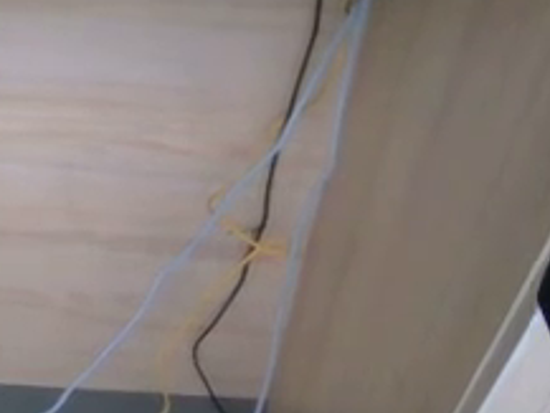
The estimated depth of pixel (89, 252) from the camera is 104.7 centimeters.
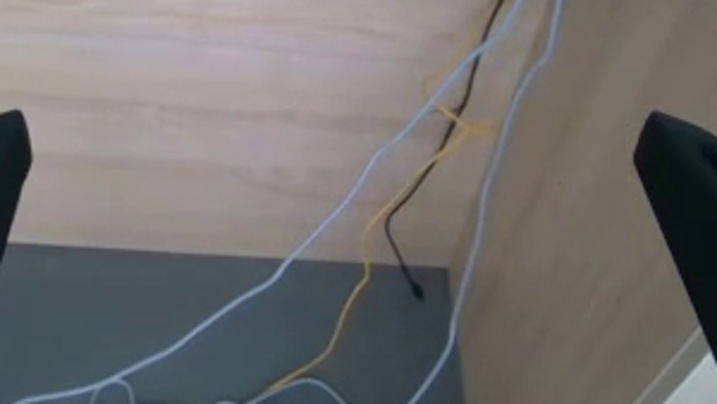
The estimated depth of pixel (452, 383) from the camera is 115.8 centimeters.
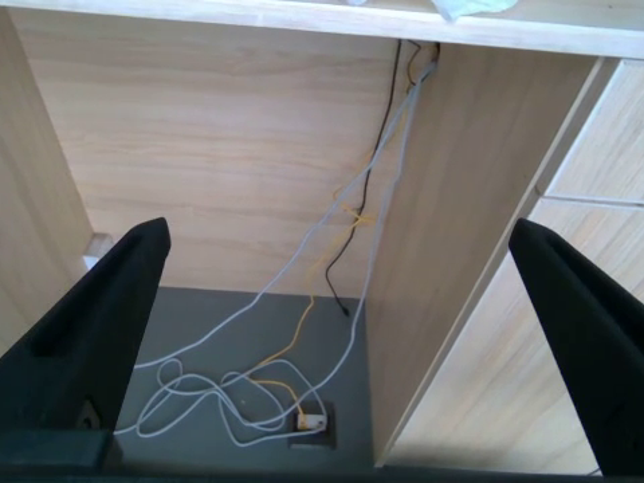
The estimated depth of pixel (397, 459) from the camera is 88.4 centimeters.
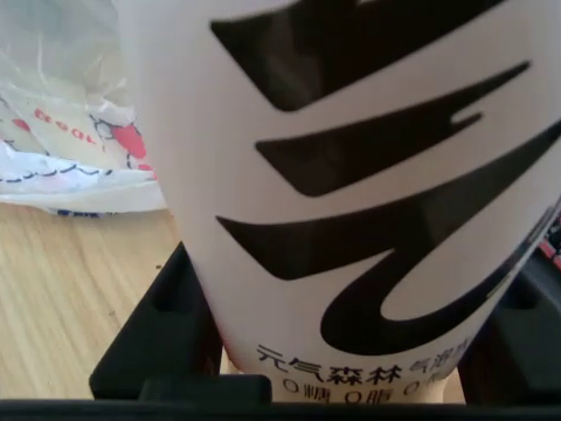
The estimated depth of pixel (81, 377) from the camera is 21.0 centimeters.
